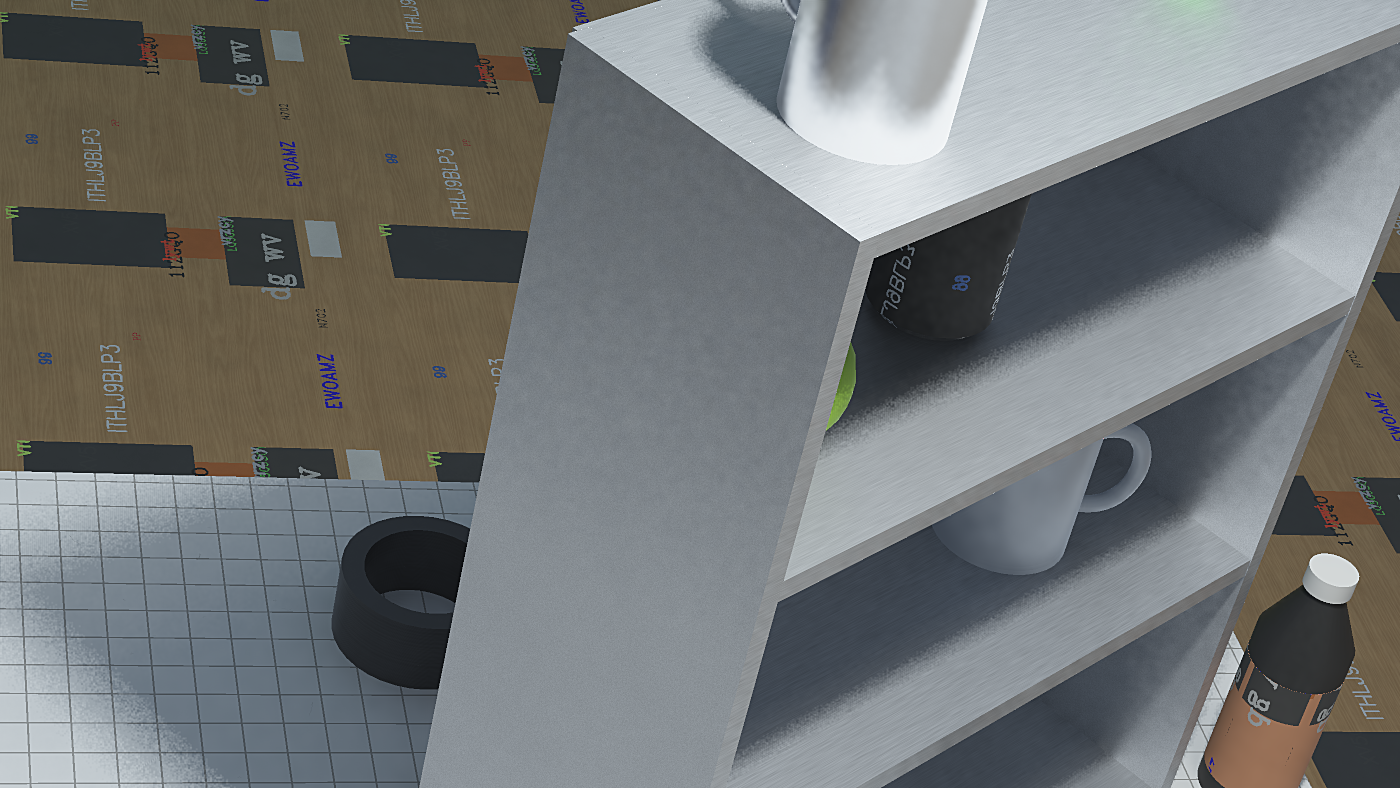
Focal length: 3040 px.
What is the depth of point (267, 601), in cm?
183.2
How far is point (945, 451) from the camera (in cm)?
143.2
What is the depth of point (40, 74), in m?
3.404
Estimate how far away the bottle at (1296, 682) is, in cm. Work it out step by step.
Actual size ≈ 5.9 cm
Edges: (1241, 660), (1335, 698)
Apparent size = √((1335 − 1241)² + (698 − 660)²) = 101 px
Depth = focal length × actual size / apparent size = 3040 × 5.9 / 101 = 177.6 cm
